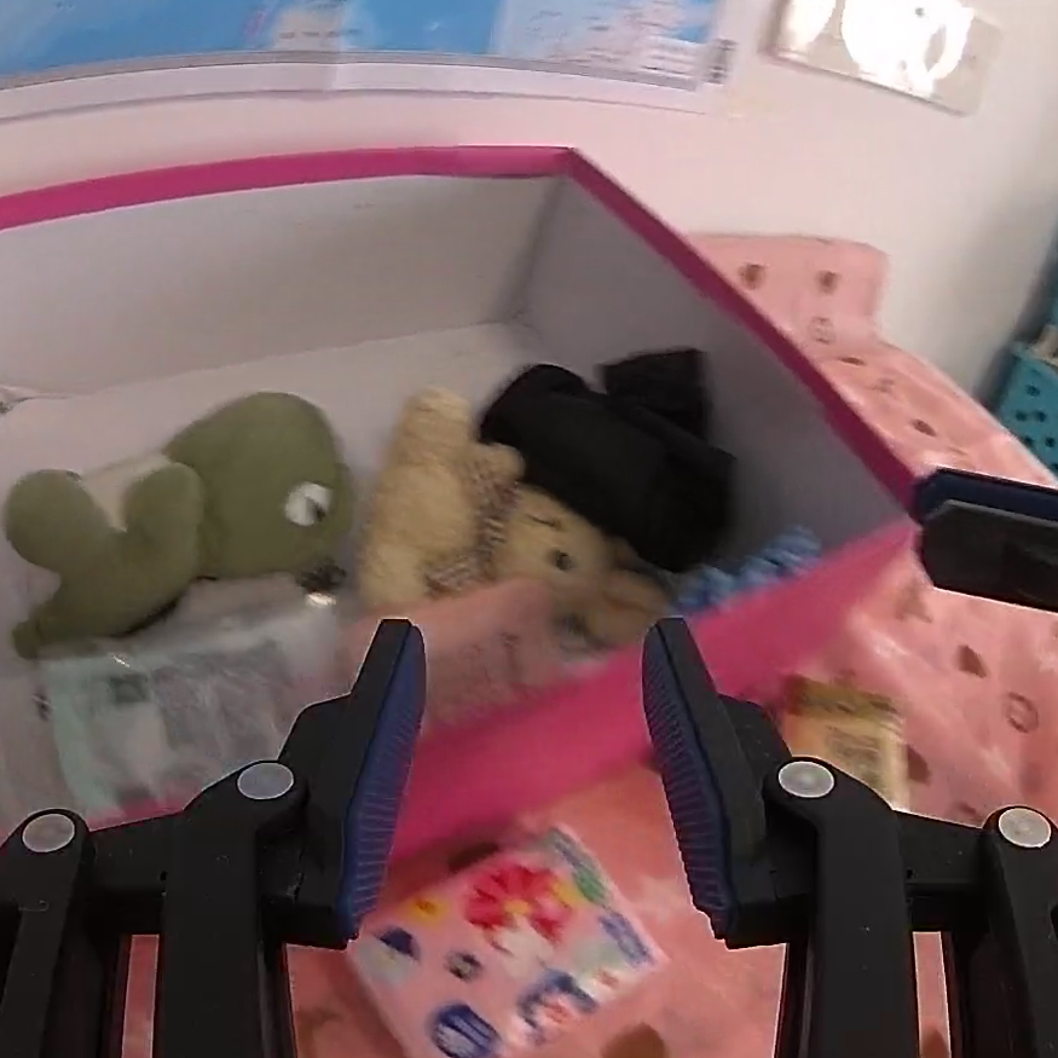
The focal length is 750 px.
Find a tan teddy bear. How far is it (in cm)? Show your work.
Position in the image: (433, 529)
Edges: (373, 490), (502, 526)
Size in the image = sqrt((502 - 373)**2 + (526 - 490)**2) = 134 px
Actual size ~ 4.4 cm
Depth = focal length * actual size / size in the image = 750 * 4.4 / 134 = 24.6 cm
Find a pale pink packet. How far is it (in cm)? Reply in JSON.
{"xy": [514, 949], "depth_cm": 16.1}
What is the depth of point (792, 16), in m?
0.368
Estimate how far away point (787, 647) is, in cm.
22.2
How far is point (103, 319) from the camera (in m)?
0.277
